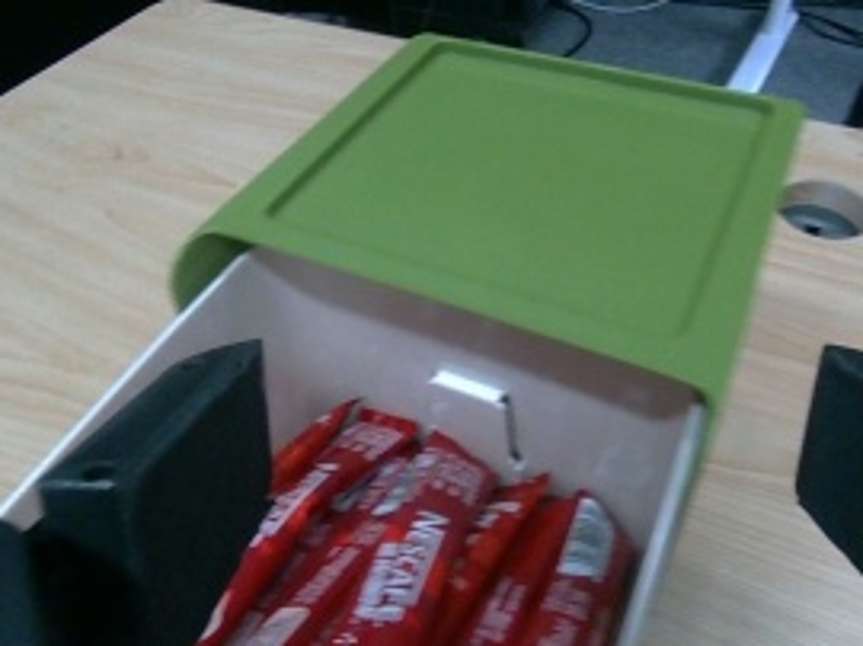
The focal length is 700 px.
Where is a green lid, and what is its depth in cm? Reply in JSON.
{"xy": [538, 187], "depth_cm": 19.8}
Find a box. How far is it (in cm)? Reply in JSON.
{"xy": [484, 260], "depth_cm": 17.8}
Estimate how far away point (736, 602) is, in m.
0.241
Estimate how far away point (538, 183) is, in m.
0.199
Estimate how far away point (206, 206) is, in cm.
40.4
